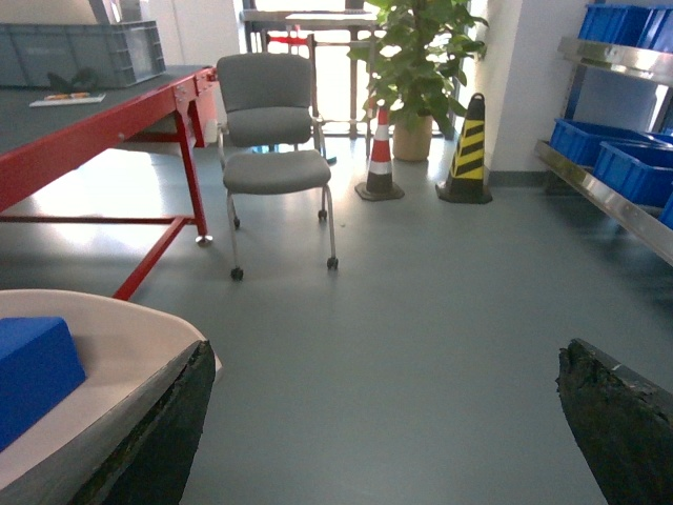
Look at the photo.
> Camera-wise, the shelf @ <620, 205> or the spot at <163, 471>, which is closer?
The spot at <163, 471> is in front.
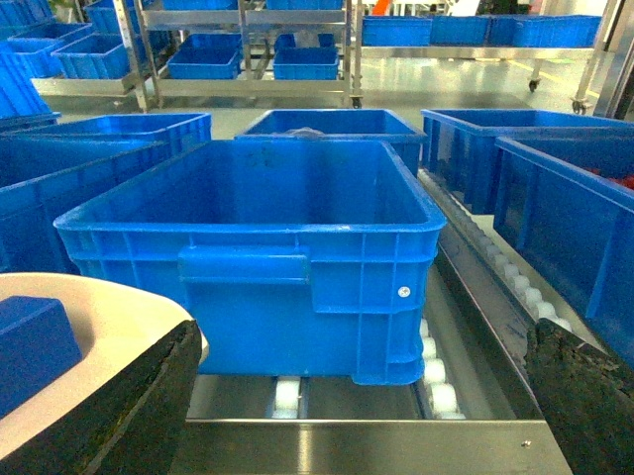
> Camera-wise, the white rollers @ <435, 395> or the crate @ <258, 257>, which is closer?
The crate is in front.
